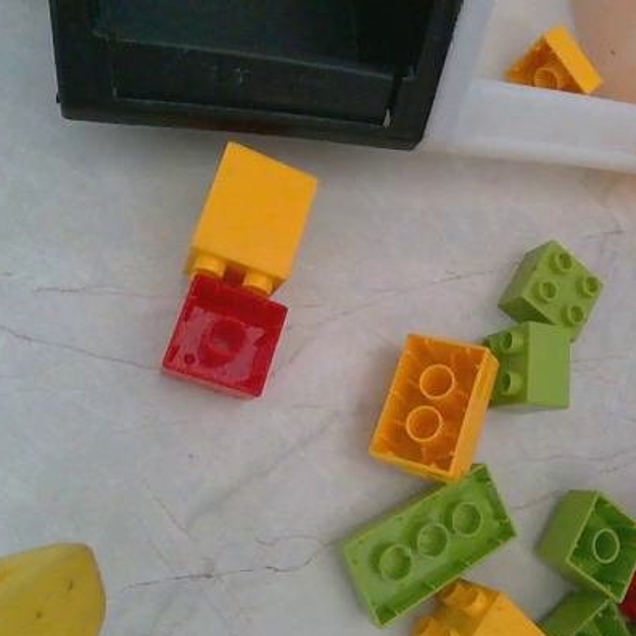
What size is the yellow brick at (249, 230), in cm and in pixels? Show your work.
Actual size ≈ 4.2 cm
Endpoints: (233, 280), (273, 161)
Size in pixels = √((273 − 233)² + (280 − 161)²) = 126 px
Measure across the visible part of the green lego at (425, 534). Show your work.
Actual size ≈ 3.3 cm
Endpoints: (408, 504), (451, 581)
Size in pixels = √((451 − 408)² + (581 − 504)²) = 88 px
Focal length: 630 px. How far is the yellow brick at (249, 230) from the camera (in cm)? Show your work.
Distance from the camera = focal length × actual size ÷ size in pixels = 630 × 4.2 ÷ 126 = 21.0 cm
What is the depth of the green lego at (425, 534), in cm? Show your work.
Distance from the camera = focal length × actual size ÷ size in pixels = 630 × 3.3 ÷ 88 = 23.6 cm
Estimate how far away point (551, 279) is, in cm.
26.4
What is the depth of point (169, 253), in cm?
22.1
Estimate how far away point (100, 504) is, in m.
0.198
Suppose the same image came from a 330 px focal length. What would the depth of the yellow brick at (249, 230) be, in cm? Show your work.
Distance from the camera = focal length × actual size ÷ size in pixels = 330 × 4.2 ÷ 126 = 11.0 cm
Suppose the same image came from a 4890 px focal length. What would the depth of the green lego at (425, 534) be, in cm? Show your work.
Distance from the camera = focal length × actual size ÷ size in pixels = 4890 × 3.3 ÷ 88 = 183.4 cm
